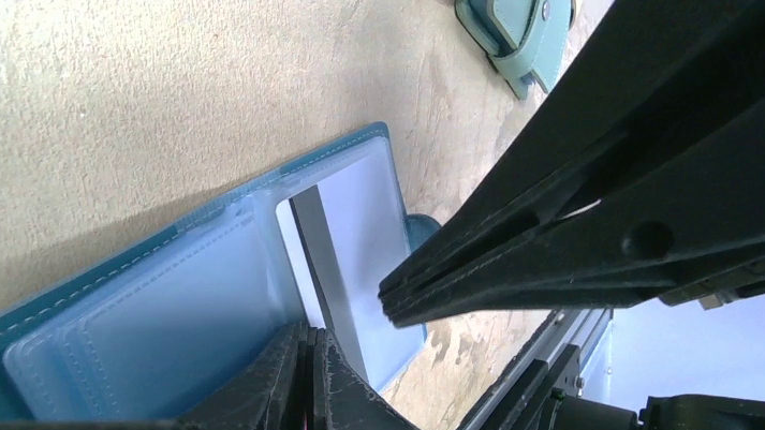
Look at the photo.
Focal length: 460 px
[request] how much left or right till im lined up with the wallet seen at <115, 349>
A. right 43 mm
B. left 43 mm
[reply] B.
